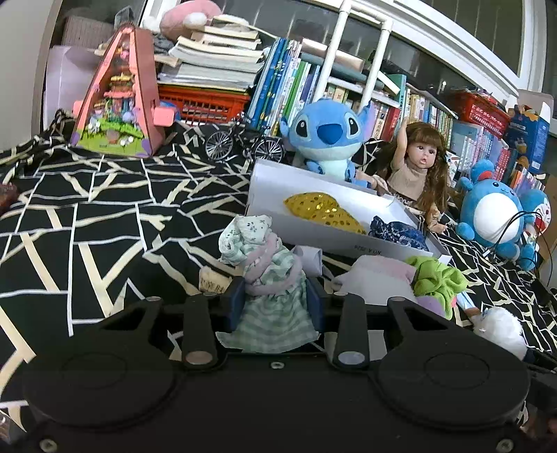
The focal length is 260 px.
Camera-to-point at x=282, y=201 range? Answer in cm. -> 38.4
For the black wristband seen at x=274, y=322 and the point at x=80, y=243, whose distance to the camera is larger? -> Not found
Locate the model bicycle and estimate the distance from the camera (cm). -> x=243, y=143, 52.3 cm
Give a pixel on a white box, and its distance along the optical axis in cm. -> x=272, y=181, 45.9 cm
At which pixel can you see a pink toy house, and how far away, in cm? -> x=118, y=97, 36.7 cm
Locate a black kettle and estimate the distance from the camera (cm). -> No black kettle in this image
